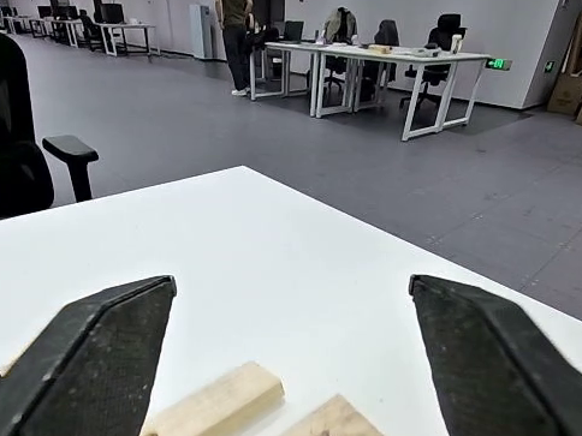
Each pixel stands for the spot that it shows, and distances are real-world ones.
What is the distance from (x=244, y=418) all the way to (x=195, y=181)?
0.517m

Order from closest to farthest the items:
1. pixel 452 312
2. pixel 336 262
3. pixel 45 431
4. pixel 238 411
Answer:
pixel 45 431 < pixel 452 312 < pixel 238 411 < pixel 336 262

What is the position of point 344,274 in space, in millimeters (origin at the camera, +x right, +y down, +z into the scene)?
(66, 70, 442)

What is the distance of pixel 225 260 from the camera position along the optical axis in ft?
1.537

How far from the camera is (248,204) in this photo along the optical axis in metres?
0.618

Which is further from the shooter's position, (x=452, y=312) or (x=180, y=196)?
(x=180, y=196)

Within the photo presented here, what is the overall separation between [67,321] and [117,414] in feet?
0.067

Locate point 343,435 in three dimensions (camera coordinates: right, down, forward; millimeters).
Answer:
(35, 143, 225)

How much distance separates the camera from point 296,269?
451 millimetres

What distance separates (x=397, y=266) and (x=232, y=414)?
0.291 m

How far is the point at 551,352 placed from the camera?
0.058 m

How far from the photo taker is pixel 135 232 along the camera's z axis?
1.732 feet

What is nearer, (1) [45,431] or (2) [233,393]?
(1) [45,431]

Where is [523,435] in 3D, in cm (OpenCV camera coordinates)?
(3.8, 3.5, 5.6)

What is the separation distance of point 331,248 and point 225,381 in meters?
0.267

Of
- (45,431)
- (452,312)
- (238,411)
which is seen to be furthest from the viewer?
(238,411)

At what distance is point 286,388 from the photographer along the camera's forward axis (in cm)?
29.0

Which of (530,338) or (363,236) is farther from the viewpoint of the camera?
(363,236)

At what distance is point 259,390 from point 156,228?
34.5 centimetres

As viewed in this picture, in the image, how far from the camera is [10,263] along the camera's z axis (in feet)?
1.463

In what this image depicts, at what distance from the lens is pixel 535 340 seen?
2.35 inches

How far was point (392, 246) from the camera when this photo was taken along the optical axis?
501 mm
